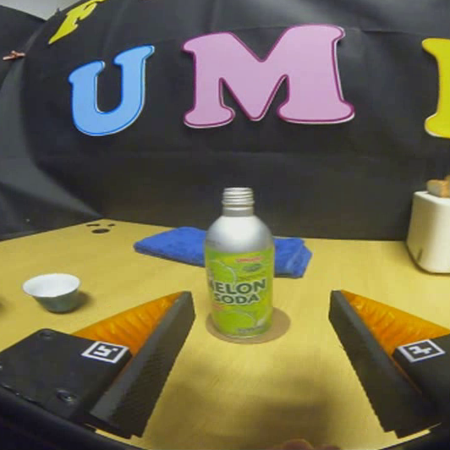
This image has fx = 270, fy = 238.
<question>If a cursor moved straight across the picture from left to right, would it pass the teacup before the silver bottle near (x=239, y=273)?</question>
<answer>Yes</answer>
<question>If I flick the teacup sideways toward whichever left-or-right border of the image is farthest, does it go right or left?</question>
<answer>Right</answer>
